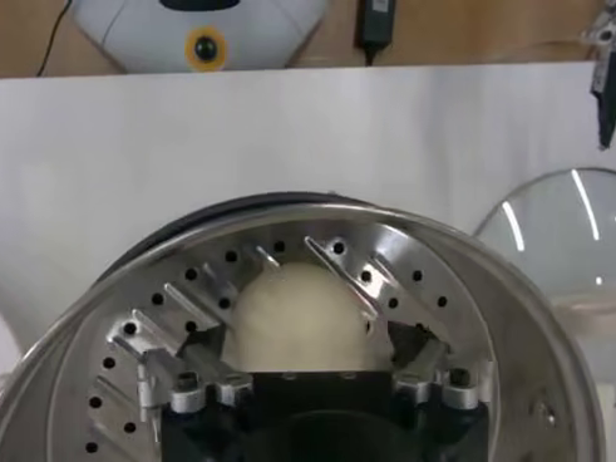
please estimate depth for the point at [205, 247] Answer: 23.0 centimetres
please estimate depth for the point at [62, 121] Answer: 33.9 centimetres
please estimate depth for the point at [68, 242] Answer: 35.0 centimetres
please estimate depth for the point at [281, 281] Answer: 22.9 centimetres
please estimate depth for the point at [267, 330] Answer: 23.6 centimetres
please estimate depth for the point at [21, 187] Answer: 33.7 centimetres
